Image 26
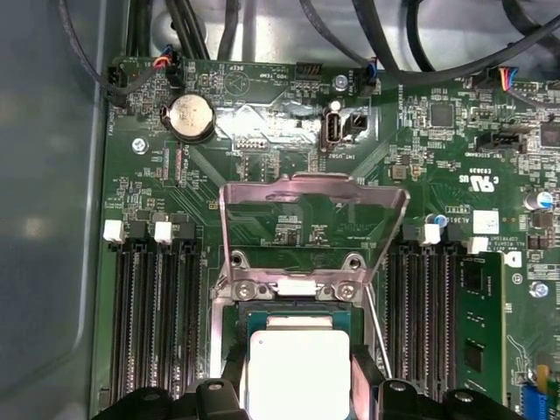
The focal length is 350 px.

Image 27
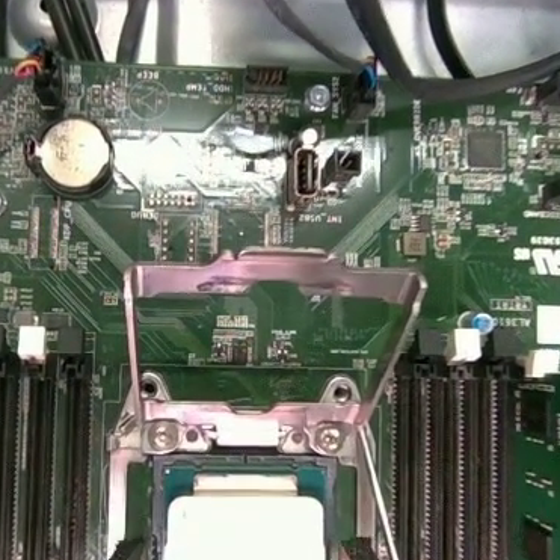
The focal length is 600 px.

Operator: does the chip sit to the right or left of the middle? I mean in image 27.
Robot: Right.
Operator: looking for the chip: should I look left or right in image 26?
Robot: Right.
